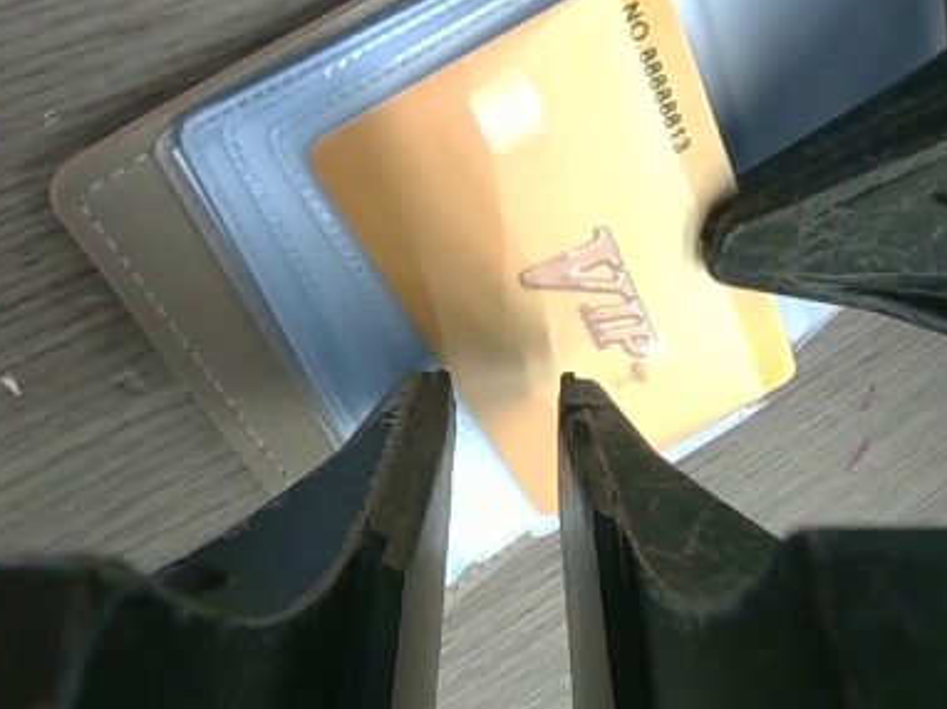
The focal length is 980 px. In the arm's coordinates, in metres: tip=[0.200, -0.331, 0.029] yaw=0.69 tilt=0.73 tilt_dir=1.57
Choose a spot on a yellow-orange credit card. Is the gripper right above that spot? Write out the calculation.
Yellow-orange credit card: at (529, 197)
Where the gripper would land: (480, 380)
Error right in the picture: about 0.007 m
Error up in the picture: about 0.031 m
Picture right, in the arm's axes = (cos(yaw), sin(yaw)) = (cos(0.69), sin(0.69)) = (0.771, 0.637)
Picture up, in the arm's axes = (-sin(yaw), cos(yaw)) = (-0.637, 0.771)
Move = error right * picture right + error up * picture up = 0.007 * (0.771, 0.637) + 0.031 * (-0.637, 0.771) = (-0.014, 0.028) m
New position = tip + move = (0.200, -0.331) + (-0.014, 0.028) = (0.186, -0.303) m
Distance to move = sqrt((-0.014)^2 + 0.028^2) = 0.031 m
Lined up (within 0.02 m)? 0.031 >= 0.02, so no
